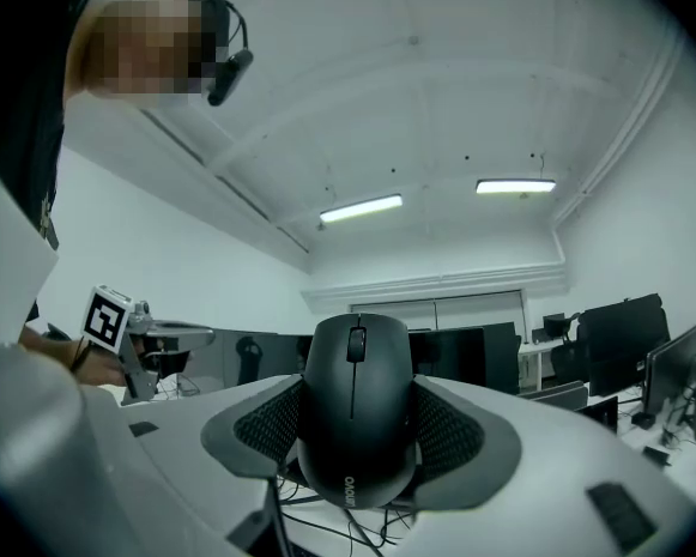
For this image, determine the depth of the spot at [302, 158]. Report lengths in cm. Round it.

approximately 233 cm

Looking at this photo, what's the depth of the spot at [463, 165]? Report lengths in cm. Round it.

approximately 219 cm

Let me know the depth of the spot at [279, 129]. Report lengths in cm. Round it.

approximately 188 cm

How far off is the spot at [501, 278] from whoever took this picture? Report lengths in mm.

approximately 2689 mm

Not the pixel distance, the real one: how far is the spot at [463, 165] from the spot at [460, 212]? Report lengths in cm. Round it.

approximately 103 cm

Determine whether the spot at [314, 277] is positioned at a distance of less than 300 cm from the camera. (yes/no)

no

